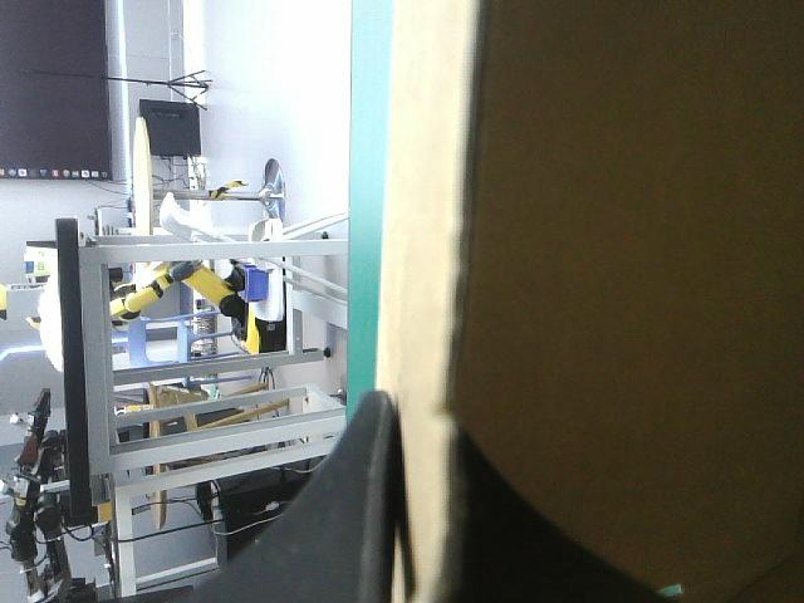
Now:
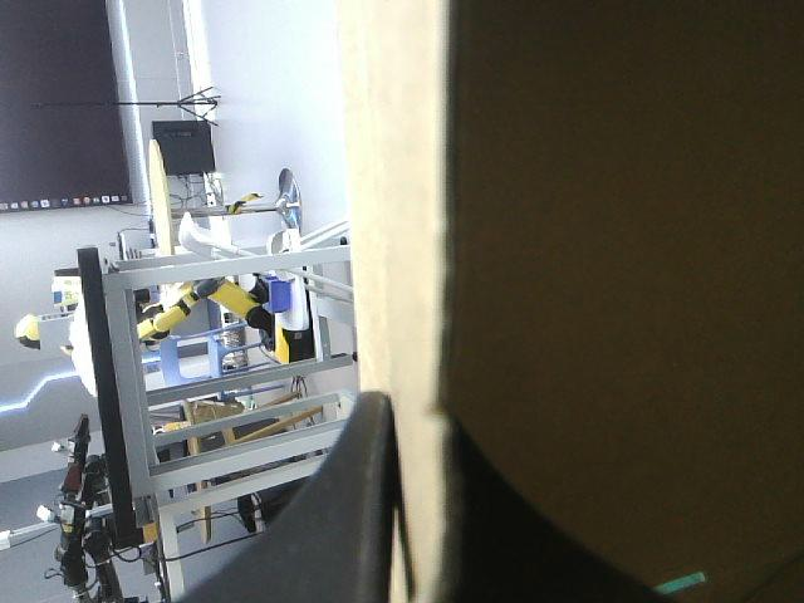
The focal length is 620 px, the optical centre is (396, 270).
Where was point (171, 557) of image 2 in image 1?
[124, 538]
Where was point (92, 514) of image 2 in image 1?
[47, 489]
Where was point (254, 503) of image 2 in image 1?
[213, 490]
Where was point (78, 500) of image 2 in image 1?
[34, 474]
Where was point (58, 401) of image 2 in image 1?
[20, 374]
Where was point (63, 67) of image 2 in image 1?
[54, 36]
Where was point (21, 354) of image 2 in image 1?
out of view
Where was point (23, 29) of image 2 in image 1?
out of view
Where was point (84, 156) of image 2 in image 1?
[68, 128]
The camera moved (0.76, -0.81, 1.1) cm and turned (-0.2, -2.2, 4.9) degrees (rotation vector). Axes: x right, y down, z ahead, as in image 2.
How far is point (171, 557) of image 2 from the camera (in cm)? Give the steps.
In image 1: (124, 538)
Lens distortion: small
Corrected for the turn = (124, 538) rotated by (0.2, 2.2, -4.9) degrees = (176, 552)
Disparity in x = 176 - 171 = 5 px, too small to triangulate
Estimated depth ≈ 213.6 cm
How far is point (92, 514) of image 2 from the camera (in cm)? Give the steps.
In image 1: (47, 489)
Lens distortion: small
Corrected for the turn = (47, 489) rotated by (0.2, 2.2, -4.9) degrees = (97, 510)
Disparity in x = 97 - 92 = 5 px, too small to triangulate
Estimated depth ≈ 208.9 cm
